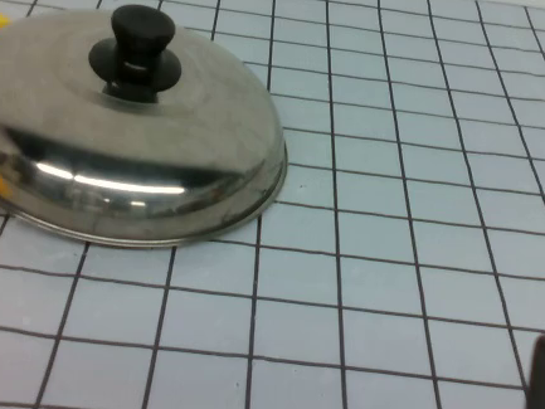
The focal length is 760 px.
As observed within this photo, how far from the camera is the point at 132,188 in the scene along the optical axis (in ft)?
1.369

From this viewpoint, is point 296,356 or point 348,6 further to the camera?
point 348,6

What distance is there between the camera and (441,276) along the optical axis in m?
0.468

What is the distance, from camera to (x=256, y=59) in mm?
613

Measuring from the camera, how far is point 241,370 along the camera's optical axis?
0.396 metres

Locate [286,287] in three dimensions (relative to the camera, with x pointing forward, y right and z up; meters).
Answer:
(0.441, 0.008, -0.048)

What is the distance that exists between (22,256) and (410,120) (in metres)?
0.306

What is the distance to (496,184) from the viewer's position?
1.783 ft

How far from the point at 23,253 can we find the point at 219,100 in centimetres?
15.0

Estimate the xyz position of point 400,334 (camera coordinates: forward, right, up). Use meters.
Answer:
(0.429, 0.072, -0.073)

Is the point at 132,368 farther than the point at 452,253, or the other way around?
the point at 452,253

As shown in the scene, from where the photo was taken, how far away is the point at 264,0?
0.685 meters

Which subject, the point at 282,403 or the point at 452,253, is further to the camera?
the point at 452,253

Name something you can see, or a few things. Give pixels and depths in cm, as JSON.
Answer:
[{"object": "lid", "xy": [115, 126], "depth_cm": 43.3}]

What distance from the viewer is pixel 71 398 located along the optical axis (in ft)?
1.214

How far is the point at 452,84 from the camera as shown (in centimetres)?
63.0

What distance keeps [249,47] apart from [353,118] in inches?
4.52

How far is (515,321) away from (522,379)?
41 mm
